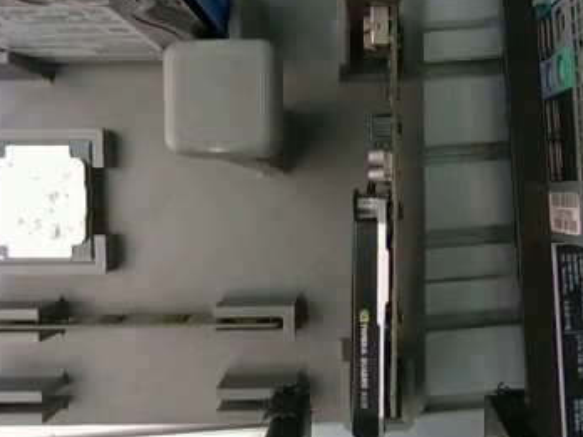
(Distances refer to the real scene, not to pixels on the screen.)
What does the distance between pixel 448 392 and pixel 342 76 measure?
6.21 inches

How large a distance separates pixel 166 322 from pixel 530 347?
6.45 inches

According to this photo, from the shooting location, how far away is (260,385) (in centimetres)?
29.7

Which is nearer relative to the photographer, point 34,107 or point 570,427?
point 570,427

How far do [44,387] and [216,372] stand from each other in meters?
0.075

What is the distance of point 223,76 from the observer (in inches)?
6.65

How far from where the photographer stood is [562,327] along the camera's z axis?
0.290 meters

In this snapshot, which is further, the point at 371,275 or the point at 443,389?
the point at 443,389

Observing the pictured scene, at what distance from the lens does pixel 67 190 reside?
302 mm

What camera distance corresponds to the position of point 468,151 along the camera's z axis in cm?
30.6

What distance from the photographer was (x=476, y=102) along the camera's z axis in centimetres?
30.4

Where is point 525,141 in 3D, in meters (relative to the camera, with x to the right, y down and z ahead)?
(0.105, -0.035, 0.287)

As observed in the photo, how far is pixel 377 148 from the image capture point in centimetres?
23.6

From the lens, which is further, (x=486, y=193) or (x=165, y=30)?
(x=486, y=193)

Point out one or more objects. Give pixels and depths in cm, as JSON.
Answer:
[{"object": "CPU", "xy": [39, 203], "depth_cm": 30.3}, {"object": "gpu", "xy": [369, 308], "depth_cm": 23.4}, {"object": "narrow RAM stick", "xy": [121, 315], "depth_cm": 31.5}]

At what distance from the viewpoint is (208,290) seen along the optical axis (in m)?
0.314

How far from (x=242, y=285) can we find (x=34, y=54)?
0.440 ft

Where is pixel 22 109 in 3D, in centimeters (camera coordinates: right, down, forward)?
(-12.3, -5.0, 31.7)
